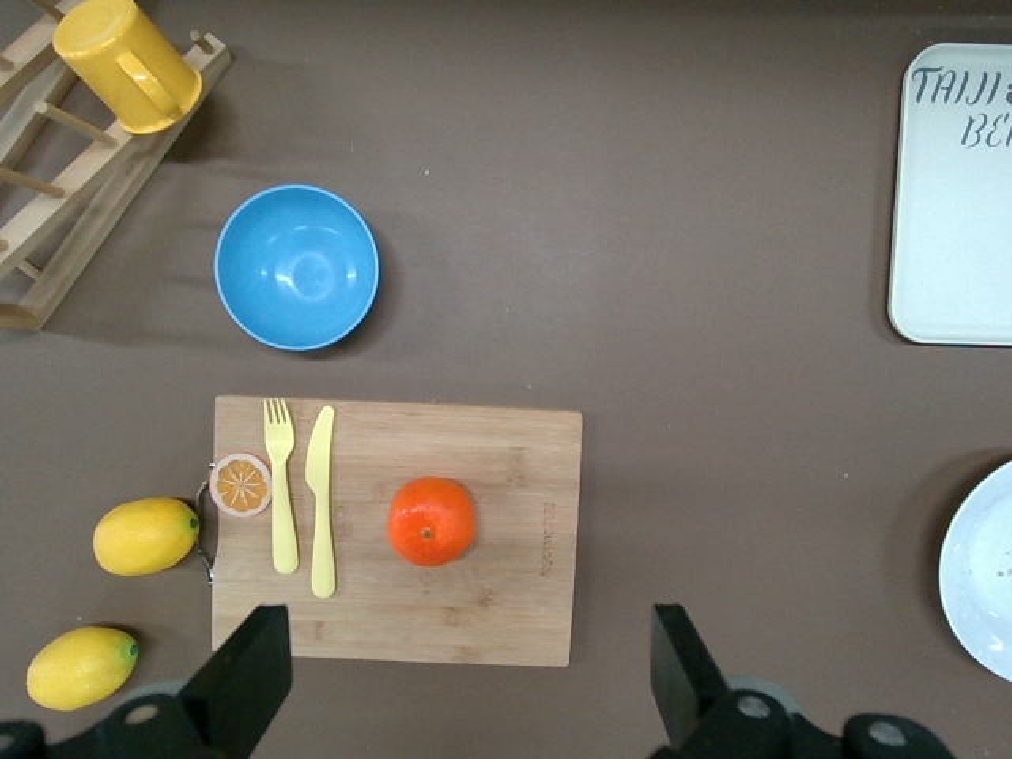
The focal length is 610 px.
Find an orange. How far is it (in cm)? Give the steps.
Pixel: (430, 522)
Opposite edges: (431, 476), (431, 565)
Span in the image = 565 - 476 = 89 px
Real span ~ 7.3 cm
Distance from the camera = focal length * real span / span in the image = 610 * 7.3 / 89 = 50.0 cm
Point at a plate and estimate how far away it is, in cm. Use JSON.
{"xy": [974, 570], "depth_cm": 57.3}
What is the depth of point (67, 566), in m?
0.56
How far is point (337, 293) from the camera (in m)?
0.54
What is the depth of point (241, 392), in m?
0.56
